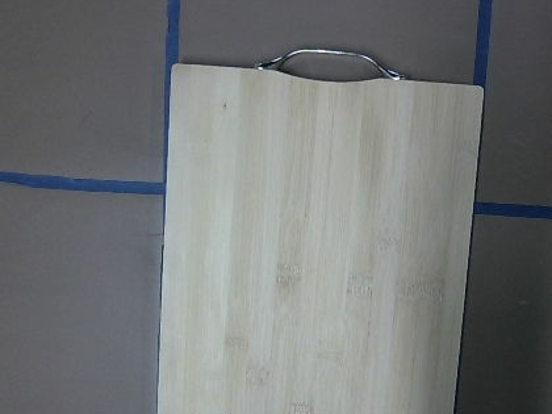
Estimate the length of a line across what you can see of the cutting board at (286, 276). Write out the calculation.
Physical span ≈ 24.2 cm
Edges: (164, 267), (464, 290)
Apparent span = √((464 - 164)² + (290 - 267)²) = 301 px
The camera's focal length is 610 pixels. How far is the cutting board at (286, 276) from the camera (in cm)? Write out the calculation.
Depth = focal length · physical span / apparent span = 610 · 24.2 / 301 = 49.0 cm
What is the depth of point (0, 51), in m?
0.488
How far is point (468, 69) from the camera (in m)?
0.475
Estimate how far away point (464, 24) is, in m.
0.471
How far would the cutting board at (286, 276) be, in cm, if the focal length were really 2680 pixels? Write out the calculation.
Depth = focal length · physical span / apparent span = 2680 · 24.2 / 301 = 215.5 cm
